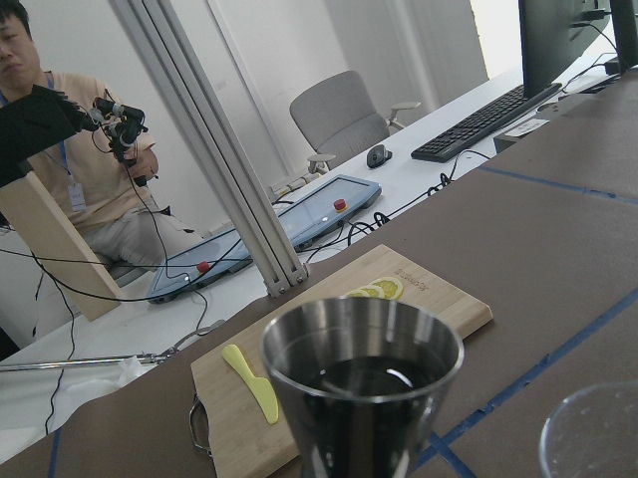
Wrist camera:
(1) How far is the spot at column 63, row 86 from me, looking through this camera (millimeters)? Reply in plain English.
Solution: The spot at column 63, row 86 appears at a camera distance of 1633 millimeters.
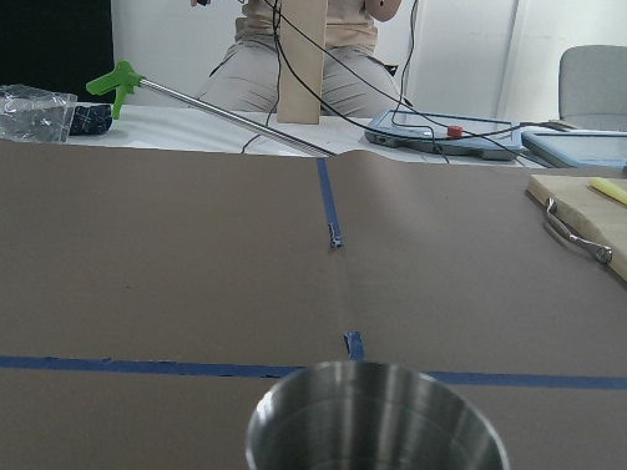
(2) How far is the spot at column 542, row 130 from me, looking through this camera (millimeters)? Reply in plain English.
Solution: The spot at column 542, row 130 appears at a camera distance of 1316 millimeters.
